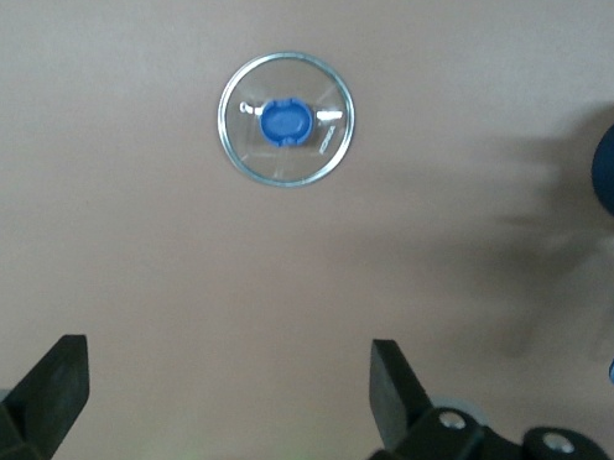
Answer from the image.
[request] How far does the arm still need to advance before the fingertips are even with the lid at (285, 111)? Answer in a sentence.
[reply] The forward distance from the fingertips along the tool axis to the lid at (285, 111) is 41 centimetres.
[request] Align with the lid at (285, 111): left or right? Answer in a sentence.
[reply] With the gripper as reference, the lid at (285, 111) sits to the right.
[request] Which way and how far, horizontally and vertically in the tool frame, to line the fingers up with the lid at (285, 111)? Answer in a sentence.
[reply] To center the lid at (285, 111) on the tool axis, the gripper moves 4 centimetres to the right and 11 centimetres up.
